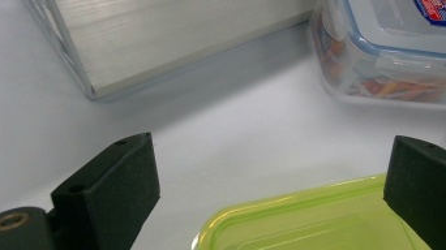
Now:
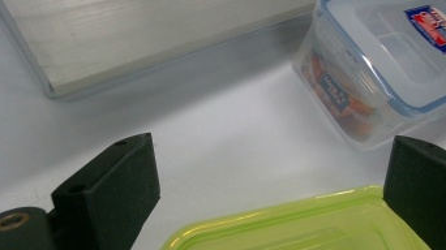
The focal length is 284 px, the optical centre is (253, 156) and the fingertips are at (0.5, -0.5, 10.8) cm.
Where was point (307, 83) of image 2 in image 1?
[323, 80]
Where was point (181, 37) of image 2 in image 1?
[205, 40]
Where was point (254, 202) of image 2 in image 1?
[278, 191]
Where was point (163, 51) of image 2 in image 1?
[189, 54]
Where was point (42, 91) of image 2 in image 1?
[83, 93]
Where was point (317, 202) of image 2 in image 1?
[335, 189]
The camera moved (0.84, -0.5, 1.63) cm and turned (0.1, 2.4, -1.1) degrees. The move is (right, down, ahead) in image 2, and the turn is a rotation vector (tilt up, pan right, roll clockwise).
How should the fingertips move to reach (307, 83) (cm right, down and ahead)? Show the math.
In image 1: (323, 80)
Lens distortion: small
With the camera's turn undone = (323, 80) rotated by (-0.1, -2.4, 1.1) degrees = (312, 82)
Disparity in x = 312 - 307 = 5 px, too small to triangulate
Depth ≈ 26.2 cm
Right of the camera = (x - centre x) × depth / focal length = (307 - 253) × 26.2 / 284 = 5.0 cm
Down from the camera = (y - centre y) × depth / focal length = (83 - 156) × 26.2 / 284 = -6.7 cm
From the fingertips = (right, down, depth) - fingertips = (5.0, -6.7, 26.2) - (0.5, -0.5, 10.8) = (4.5, -6.2, 15.4) cm
Between the fingers? no
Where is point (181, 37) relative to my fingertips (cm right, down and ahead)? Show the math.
In image 1: (205, 40)
Lens distortion: small
With the camera's turn undone = (205, 40) rotated by (-0.1, -2.4, 1.1) degrees = (195, 39)
Disparity in x = 195 - 181 = 14 px
Pixels from centre = 195 - 253 = -58 px
Depth = (focal length × move right - pixels from centre × move ahead) / disparity = (284 × 0.84 - (-58) × 1.63) / 14 = (238.56 - (-94.54)) / 14 = 333.1 / 14 = 23.8 cm
Right of the camera = (x - centre x) × depth / focal length = (181 - 253) × 23.8 / 284 = -6.0 cm
Down from the camera = (y - centre y) × depth / focal length = (37 - 156) × 23.8 / 284 = -10.0 cm
From the fingertips = (right, down, depth) - fingertips = (-6.0, -10.0, 23.8) - (0.5, -0.5, 10.8) = (-6.5, -9.5, 13.0) cm
Between the fingers? no
